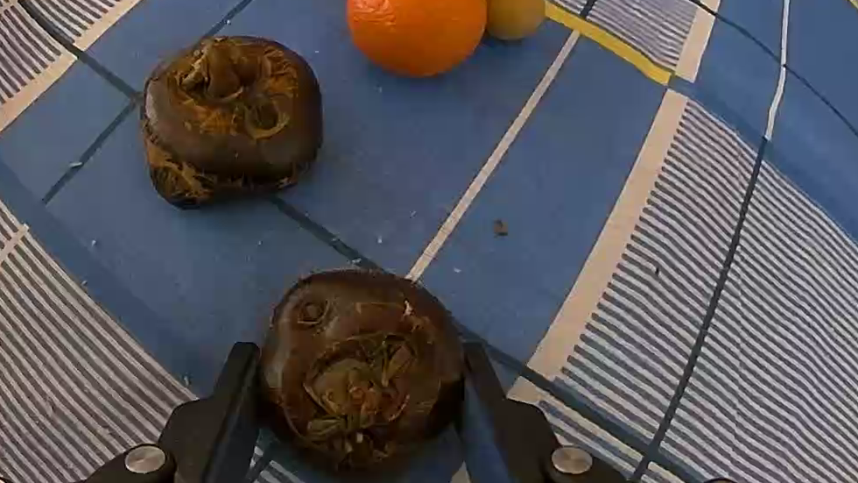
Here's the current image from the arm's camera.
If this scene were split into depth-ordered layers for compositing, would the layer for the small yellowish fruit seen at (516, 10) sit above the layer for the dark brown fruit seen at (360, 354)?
no
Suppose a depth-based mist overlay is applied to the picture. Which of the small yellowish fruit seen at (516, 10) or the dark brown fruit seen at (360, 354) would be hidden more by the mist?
the small yellowish fruit
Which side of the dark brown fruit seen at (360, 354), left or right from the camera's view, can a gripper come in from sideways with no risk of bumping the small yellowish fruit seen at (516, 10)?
left
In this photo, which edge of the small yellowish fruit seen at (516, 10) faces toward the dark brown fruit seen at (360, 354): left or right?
left
